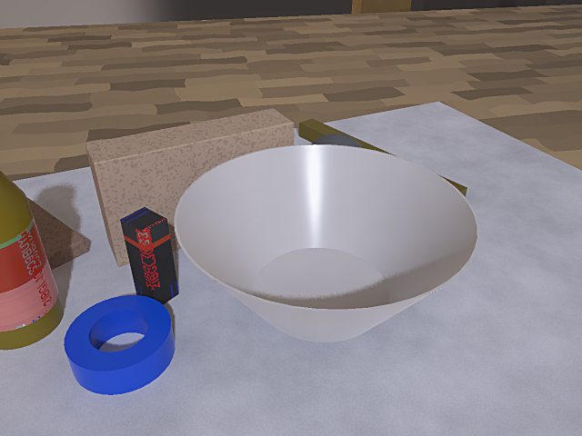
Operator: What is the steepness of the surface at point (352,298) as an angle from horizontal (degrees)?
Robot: 0 degrees
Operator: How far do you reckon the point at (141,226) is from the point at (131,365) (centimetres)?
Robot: 7.8 cm
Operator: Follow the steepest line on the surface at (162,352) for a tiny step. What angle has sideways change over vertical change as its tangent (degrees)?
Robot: 1 degree
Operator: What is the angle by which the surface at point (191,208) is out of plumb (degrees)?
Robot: 33 degrees
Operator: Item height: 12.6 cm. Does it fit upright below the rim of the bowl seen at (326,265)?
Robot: No
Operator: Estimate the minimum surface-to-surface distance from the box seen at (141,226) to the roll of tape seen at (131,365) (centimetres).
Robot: 0.9 cm
